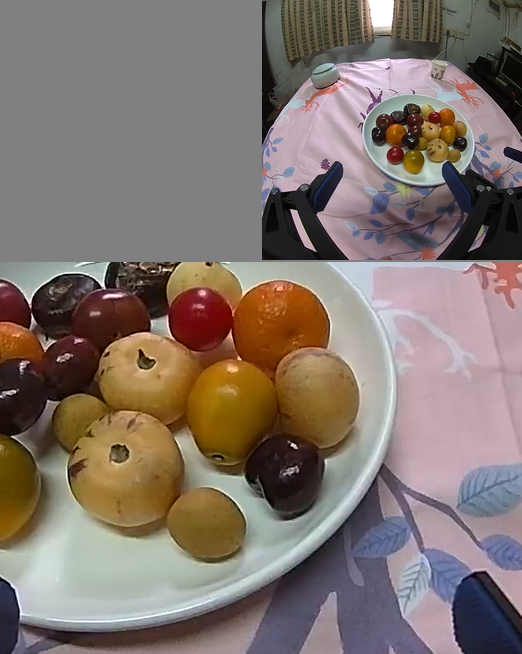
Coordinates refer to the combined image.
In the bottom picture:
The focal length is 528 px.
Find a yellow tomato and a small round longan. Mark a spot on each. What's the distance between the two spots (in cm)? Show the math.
Yellow tomato: at (231, 408), depth ~ 20.9 cm
Small round longan: at (205, 524), depth ~ 18.9 cm
Gap across the image ~ 4.4 cm
Depth gap = 20.9 - 18.9 = 2.0 cm
Total distance = sqrt(gap across the image**2 + depth gap**2) = sqrt(4.4**2 + 2.0**2) = 4.8 cm
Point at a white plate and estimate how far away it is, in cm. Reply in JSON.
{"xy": [75, 582], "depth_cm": 19.2}
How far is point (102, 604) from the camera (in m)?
0.18
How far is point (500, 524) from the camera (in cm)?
21.1
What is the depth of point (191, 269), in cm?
25.7
